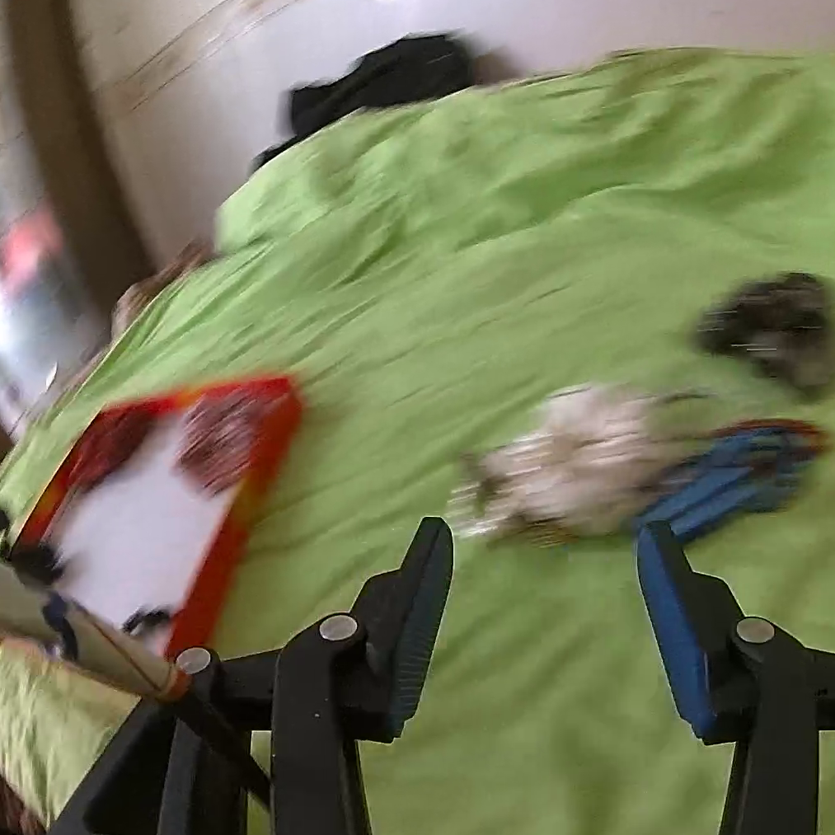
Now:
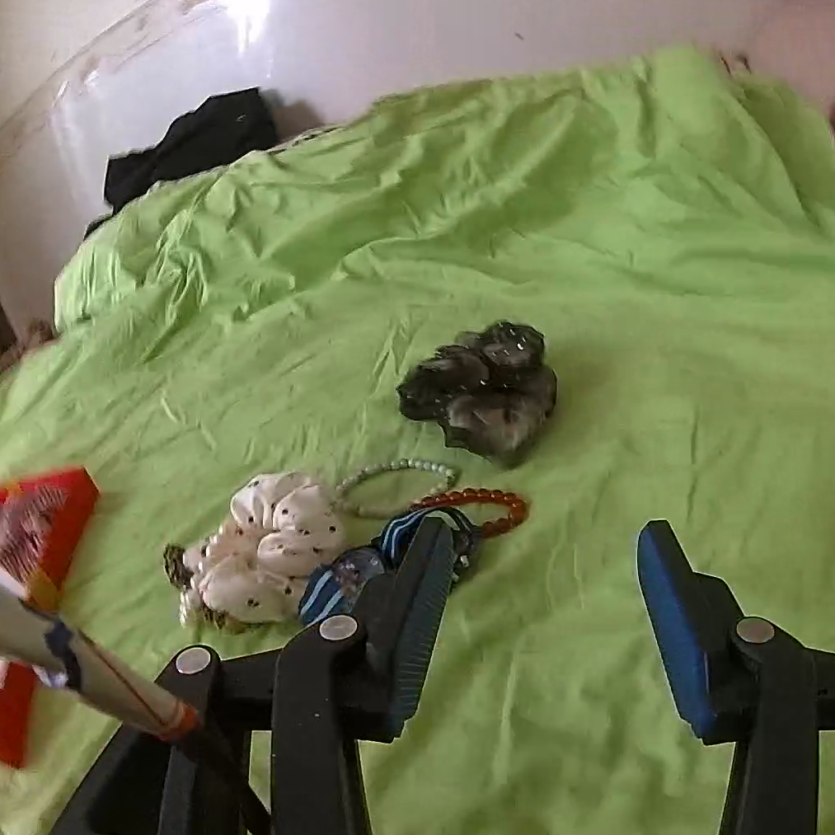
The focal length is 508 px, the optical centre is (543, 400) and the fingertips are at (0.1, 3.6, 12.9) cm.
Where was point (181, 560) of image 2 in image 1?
[480, 467]
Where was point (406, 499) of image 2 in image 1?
[715, 424]
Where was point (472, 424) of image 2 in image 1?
[788, 358]
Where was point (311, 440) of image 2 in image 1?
[598, 362]
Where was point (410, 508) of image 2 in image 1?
[726, 430]
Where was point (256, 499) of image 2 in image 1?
[589, 406]
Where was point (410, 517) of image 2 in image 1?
[732, 437]
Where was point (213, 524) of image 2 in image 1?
[496, 436]
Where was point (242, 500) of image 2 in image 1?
[564, 407]
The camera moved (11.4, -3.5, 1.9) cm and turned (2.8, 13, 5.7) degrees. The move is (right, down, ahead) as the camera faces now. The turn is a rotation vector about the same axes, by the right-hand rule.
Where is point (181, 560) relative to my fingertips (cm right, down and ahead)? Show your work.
Same point in image 1: (480, 467)
Lens distortion: too large to triangulate
Estimated depth ≈ 20.7 cm
Right of the camera ≈ -19.0 cm
Down from the camera ≈ 8.4 cm
From the fingertips = (right, down, depth) − fingertips = (-19.0, 8.4, 20.7) − (0.1, 3.6, 12.9) = (-19.1, 4.8, 7.8) cm
Between the fingers? no
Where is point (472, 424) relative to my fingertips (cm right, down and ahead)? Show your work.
Same point in image 1: (788, 358)
Lens distortion: too large to triangulate
Estimated depth ≈ 28.2 cm
Right of the camera = (x − centre x) × depth / focal length = (472 − 543) × 28.2 / 508 = -3.9 cm
Down from the camera = (y − centre y) × depth / focal length = (424 − 400) × 28.2 / 508 = 1.3 cm
From the fingertips = (right, down, depth) − fingertips = (-3.9, 1.3, 28.2) − (0.1, 3.6, 12.9) = (-4.0, -2.3, 15.3) cm
Between the fingers? no
